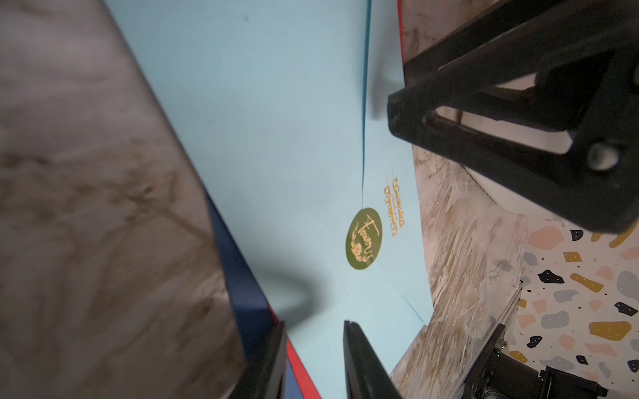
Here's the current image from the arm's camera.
[request] With equal real widths, which would appear wider in the image: the green seal or the light blue envelope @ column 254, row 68?
A: the light blue envelope
B: the green seal
[reply] A
[request] If the green seal were picked up and set down right beside the light blue envelope, would it have moved mostly away from the camera or toward the camera?
A: away from the camera
B: toward the camera
[reply] B
[request] Rotate the picture 90 degrees clockwise. Does the light blue envelope end up below or above the green seal?
A: below
B: above
[reply] B
[request] Turn the image a quarter turn counterclockwise. Which of the light blue envelope or the green seal would then be further right?
A: the green seal
B: the light blue envelope
[reply] A
[request] If the gripper drifted off the green seal and ended up over the light blue envelope, which way did it drift, right or left?
A: left
B: right
[reply] A
